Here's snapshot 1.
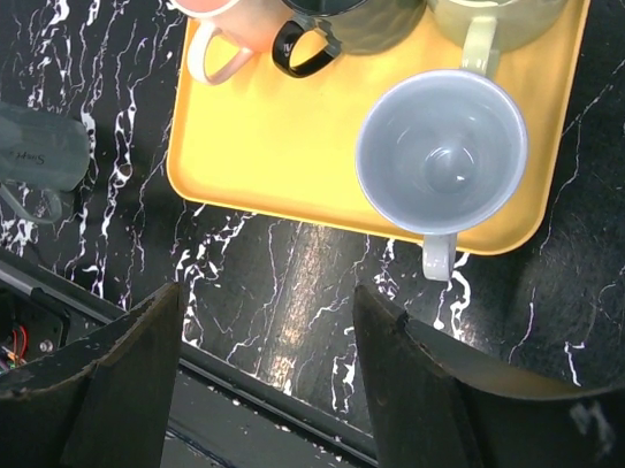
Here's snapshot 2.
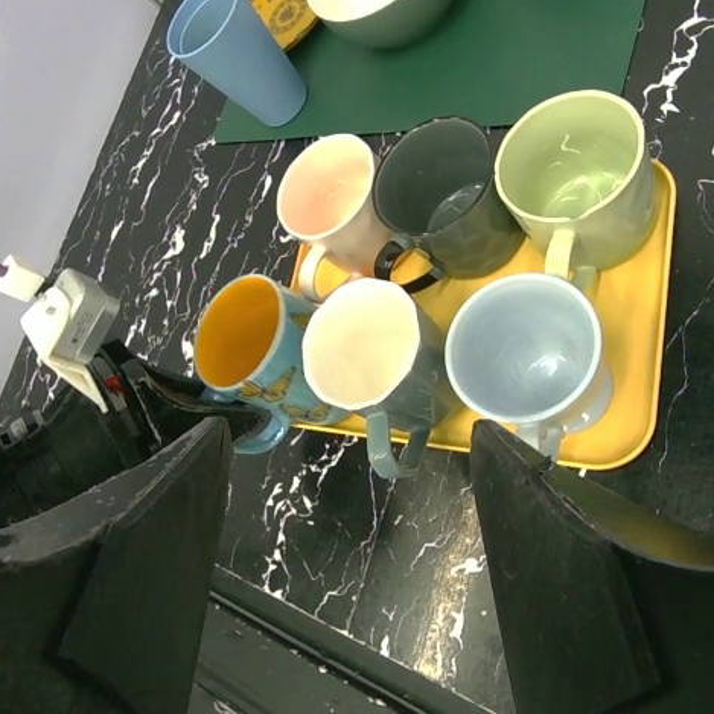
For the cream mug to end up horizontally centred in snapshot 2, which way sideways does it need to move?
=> left
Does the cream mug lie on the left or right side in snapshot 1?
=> right
